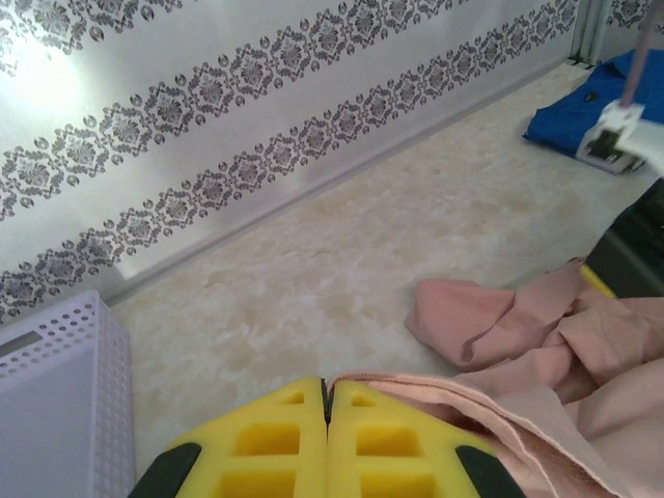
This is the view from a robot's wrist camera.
<question>Tell me which of the surface at <299, 317> and the surface at <465, 160> is more distant from the lens.</question>
<answer>the surface at <465, 160></answer>
<question>Is the distance from the camera to the surface at <126, 225> greater than the distance to the surface at <477, 35>? (yes/no)</question>
<answer>no</answer>
<question>Camera-to-surface at <523, 159> range (millimetres)?</question>
<answer>approx. 604 mm</answer>
<question>What distance separates the surface at <435, 26> from the camera (millimetres)?</question>
<answer>approx. 630 mm</answer>
<question>How far apart are the surface at <523, 159> and the surface at <435, 26> in real space, point to point (millimetres)?</question>
<answer>approx. 248 mm</answer>
<question>How far back from the lens is the surface at <584, 166> (millimetres)?</question>
<answer>approx. 566 mm</answer>
<question>dist the surface at <126, 225> to the surface at <465, 160> (millimetres)?</question>
<answer>approx. 517 mm</answer>
